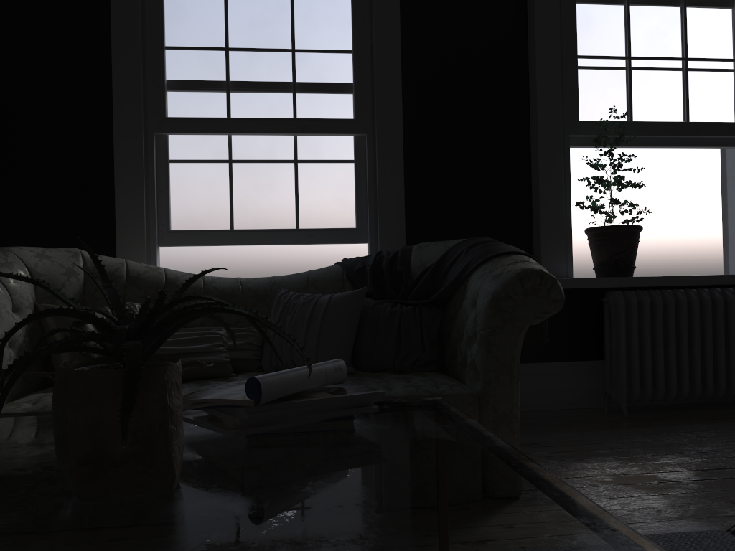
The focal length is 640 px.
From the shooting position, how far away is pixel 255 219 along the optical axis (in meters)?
4.20

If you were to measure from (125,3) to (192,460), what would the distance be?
147 inches

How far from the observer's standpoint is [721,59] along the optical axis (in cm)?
455

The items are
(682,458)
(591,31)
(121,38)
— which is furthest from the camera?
(591,31)

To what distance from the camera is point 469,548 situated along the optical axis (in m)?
0.73

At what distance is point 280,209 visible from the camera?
4.22 m

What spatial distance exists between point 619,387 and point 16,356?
11.5 ft

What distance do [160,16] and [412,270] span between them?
2.32 meters

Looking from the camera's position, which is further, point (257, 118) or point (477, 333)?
point (257, 118)

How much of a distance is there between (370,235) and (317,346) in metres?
1.26

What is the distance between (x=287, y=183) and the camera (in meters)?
4.23

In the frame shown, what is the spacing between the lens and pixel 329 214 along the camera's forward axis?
426cm

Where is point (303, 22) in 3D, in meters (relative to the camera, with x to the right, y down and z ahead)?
(-0.42, -1.75, 4.19)

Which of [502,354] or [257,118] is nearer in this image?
[502,354]

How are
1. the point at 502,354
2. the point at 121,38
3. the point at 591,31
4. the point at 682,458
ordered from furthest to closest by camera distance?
the point at 591,31
the point at 121,38
the point at 682,458
the point at 502,354

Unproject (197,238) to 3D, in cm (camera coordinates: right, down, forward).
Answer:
(-110, -32, 412)

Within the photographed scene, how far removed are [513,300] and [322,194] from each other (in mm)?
1925

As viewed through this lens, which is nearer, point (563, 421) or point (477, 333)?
point (477, 333)

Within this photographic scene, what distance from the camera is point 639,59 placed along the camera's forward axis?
176 inches

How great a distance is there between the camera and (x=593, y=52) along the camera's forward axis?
4.44 meters

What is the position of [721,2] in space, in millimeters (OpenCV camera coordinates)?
(2539, -2049, 4562)

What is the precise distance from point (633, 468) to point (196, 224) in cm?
292

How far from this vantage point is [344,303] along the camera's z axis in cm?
324
